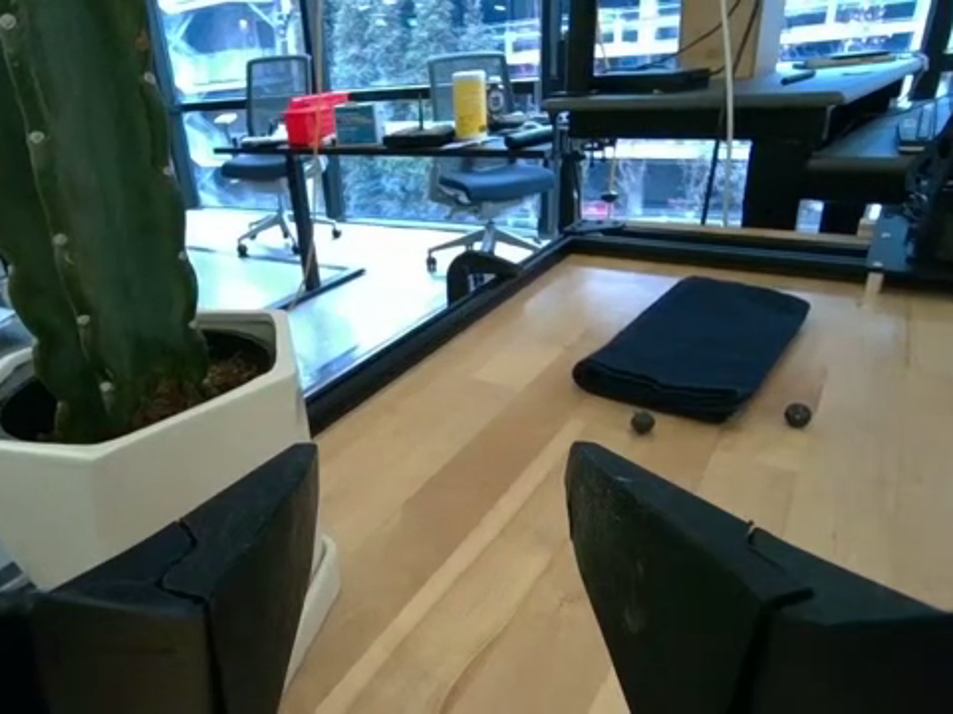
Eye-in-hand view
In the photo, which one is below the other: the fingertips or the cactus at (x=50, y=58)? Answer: the fingertips
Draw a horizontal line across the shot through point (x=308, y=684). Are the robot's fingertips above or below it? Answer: above
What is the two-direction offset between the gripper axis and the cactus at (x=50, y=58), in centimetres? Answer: left by 11.3 centimetres, up by 7.6 centimetres
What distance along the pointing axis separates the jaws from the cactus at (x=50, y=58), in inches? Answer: about 4.6 inches
